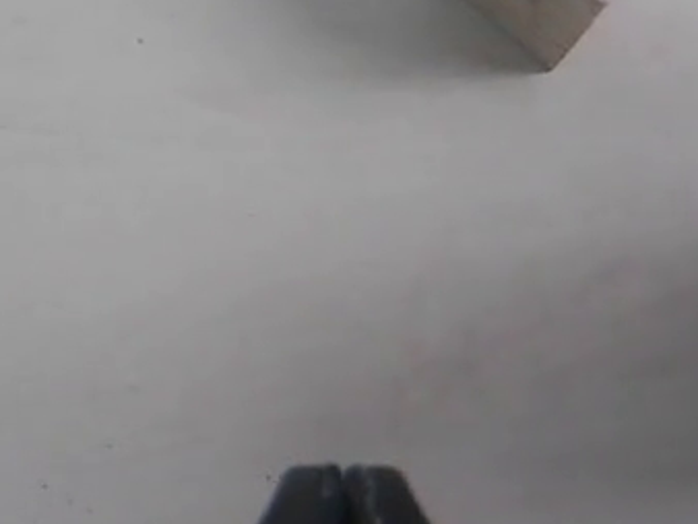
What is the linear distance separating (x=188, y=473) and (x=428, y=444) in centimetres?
7.1

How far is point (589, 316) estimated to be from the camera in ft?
1.039

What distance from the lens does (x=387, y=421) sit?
304 mm

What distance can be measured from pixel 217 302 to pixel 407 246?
0.061m

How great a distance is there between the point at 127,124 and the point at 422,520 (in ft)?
0.768

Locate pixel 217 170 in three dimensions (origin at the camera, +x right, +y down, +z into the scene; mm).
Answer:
(-40, -28, 313)

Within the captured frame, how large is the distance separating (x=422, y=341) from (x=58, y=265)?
4.38 inches

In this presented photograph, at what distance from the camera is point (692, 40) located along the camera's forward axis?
0.339m

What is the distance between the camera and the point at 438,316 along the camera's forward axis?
0.312 meters

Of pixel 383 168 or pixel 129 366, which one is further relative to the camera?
pixel 383 168

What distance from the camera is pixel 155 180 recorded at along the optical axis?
31.0cm

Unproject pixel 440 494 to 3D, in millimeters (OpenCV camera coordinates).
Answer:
(27, 69, 301)

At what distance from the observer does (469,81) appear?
0.328 m

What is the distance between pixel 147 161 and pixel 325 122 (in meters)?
0.056

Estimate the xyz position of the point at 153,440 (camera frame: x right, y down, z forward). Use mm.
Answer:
(-57, 52, 295)

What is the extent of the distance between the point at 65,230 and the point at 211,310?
0.050 meters

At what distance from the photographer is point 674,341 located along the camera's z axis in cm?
31.8

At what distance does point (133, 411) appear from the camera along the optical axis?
0.972 ft

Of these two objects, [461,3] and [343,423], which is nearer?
[343,423]

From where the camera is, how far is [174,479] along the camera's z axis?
0.294m

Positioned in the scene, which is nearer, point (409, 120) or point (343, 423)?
point (343, 423)
